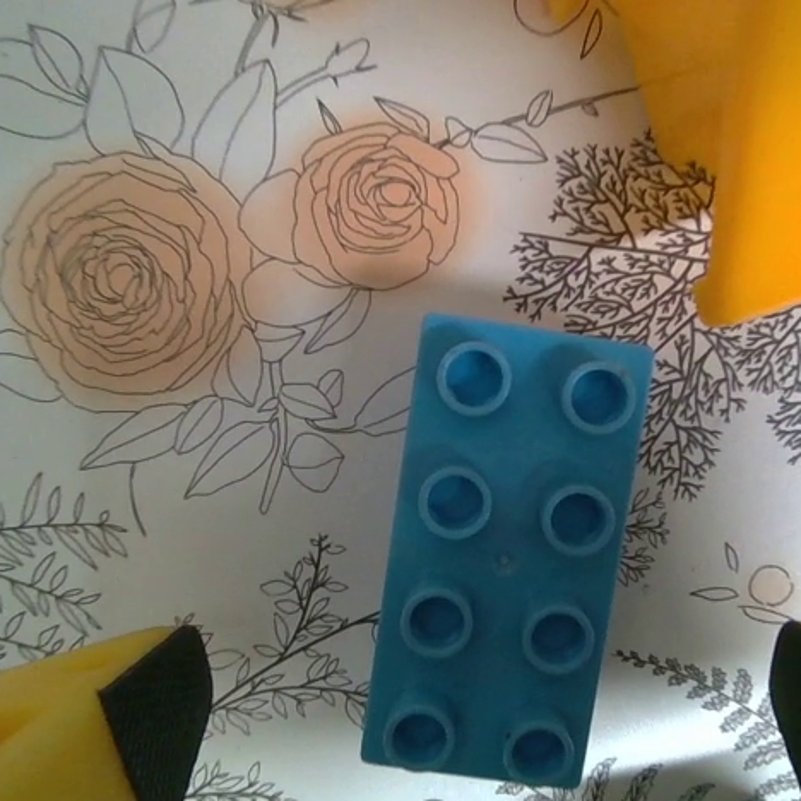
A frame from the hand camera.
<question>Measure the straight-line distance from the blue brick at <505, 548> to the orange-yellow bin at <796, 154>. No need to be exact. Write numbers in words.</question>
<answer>six centimetres</answer>
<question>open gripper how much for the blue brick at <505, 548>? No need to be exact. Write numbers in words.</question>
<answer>three centimetres</answer>
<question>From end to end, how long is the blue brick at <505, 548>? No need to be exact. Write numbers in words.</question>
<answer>six centimetres</answer>
